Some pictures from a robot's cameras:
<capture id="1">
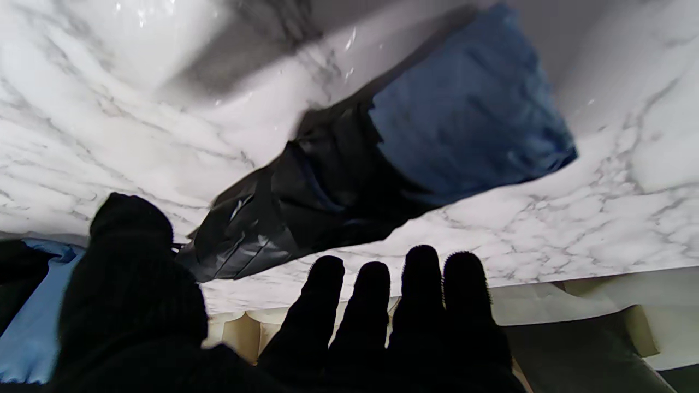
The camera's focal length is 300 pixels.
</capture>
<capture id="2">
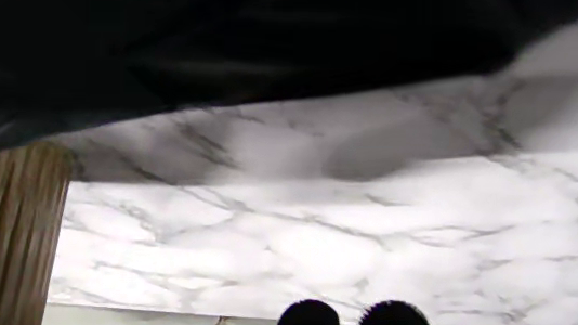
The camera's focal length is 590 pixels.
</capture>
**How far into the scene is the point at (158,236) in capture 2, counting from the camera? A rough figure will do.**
Maybe 26 centimetres.

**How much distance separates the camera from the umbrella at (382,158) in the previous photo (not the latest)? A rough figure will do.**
10 centimetres.

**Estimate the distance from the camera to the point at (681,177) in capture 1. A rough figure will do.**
Approximately 17 centimetres.

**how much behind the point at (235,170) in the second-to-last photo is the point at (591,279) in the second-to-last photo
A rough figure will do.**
43 centimetres.

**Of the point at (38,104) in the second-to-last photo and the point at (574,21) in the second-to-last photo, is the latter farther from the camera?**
no

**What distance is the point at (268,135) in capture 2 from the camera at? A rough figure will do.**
I'd estimate 17 centimetres.

